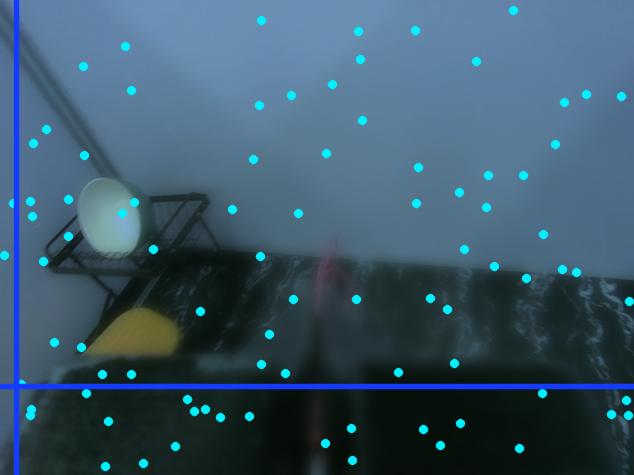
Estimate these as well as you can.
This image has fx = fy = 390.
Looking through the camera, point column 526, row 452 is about 1.2 inches away.
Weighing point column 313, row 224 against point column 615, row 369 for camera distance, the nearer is point column 615, row 369.
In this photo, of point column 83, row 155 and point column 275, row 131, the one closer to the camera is point column 275, row 131.
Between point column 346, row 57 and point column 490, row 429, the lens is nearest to point column 490, row 429.
